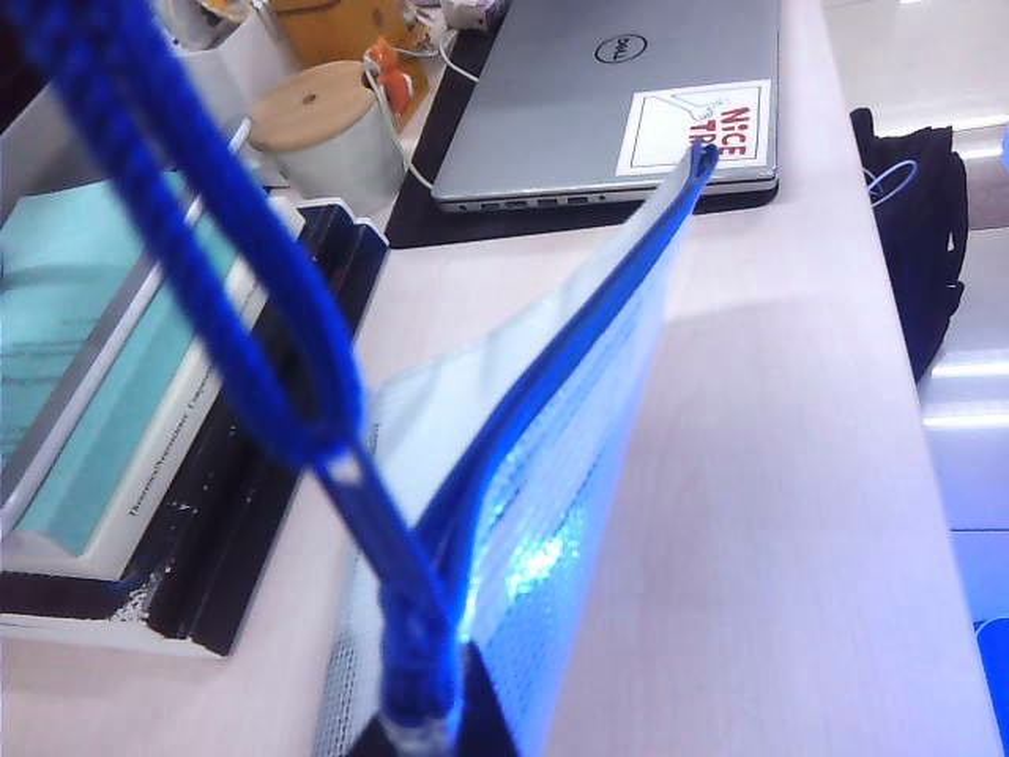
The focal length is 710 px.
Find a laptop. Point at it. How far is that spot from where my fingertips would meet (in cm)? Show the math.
Where the fingertips would meet: at (447, 667), depth: about 9.5 cm
Laptop: at (607, 93), depth: about 51.3 cm
Ahead = object depth - fingertip depth = 51.3 - 9.5 = 41.8 cm
Right of the fingertips: about 7.3 cm
Down from the fingertips: about -24.3 cm
Straight-line distance = sqrt(ahead^2 + right^2 + down^2) = sqrt(41.8^2 + 7.3^2 + (-24.3)^2) = 48.9 cm
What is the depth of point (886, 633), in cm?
27.7
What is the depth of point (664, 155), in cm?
45.5
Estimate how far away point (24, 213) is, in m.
0.477
